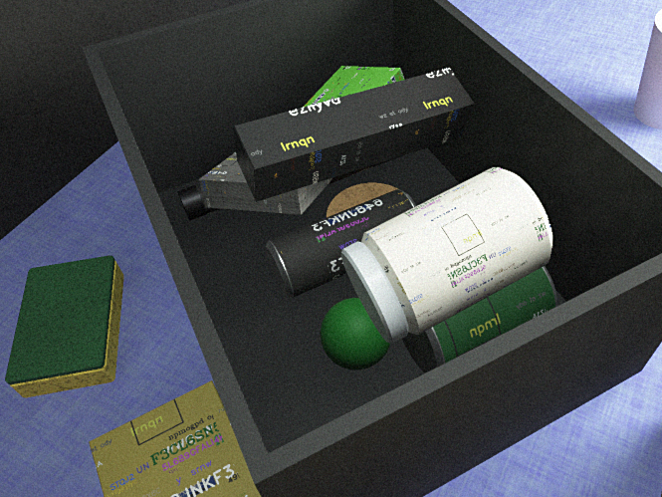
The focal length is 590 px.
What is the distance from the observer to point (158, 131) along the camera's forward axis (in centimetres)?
57.8

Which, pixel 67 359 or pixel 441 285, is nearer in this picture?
pixel 441 285

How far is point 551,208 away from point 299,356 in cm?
24.0

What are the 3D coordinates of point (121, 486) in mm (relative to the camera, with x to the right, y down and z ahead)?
(-138, 158, 401)

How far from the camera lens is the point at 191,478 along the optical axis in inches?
15.75

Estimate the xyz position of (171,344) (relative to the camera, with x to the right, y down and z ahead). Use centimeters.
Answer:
(-13.5, 8.1, 51.3)

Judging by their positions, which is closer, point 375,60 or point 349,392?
point 349,392

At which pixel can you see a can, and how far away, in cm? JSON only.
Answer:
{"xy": [325, 242], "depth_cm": 49.6}

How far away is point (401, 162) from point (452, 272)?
0.948ft

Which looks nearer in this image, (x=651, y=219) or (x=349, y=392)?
(x=651, y=219)

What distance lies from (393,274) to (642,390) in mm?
244

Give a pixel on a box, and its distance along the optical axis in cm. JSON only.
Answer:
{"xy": [350, 132], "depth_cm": 43.9}

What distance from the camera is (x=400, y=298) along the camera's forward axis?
36.3 centimetres

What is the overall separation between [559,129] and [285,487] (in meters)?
0.312

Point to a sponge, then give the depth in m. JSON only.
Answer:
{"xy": [67, 328], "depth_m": 0.495}

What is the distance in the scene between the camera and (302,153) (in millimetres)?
426

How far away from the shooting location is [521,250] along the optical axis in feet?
1.213

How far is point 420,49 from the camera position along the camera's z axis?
1.881ft

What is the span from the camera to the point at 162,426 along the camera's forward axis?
42.5cm

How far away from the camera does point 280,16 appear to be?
548 mm
